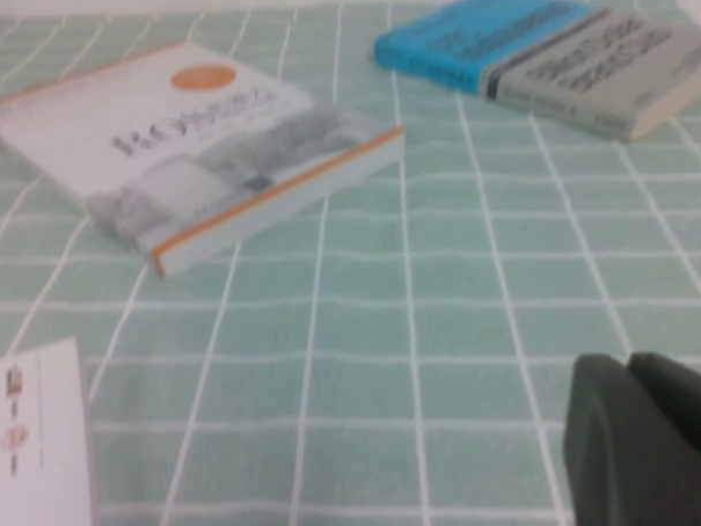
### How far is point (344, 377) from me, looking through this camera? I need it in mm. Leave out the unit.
303

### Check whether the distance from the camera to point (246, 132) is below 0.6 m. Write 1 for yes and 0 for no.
1

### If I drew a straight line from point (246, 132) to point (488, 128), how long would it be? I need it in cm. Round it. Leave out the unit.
17

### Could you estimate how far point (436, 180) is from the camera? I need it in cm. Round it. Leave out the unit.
44

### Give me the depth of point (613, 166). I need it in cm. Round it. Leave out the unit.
44

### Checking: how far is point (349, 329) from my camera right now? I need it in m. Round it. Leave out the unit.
0.33

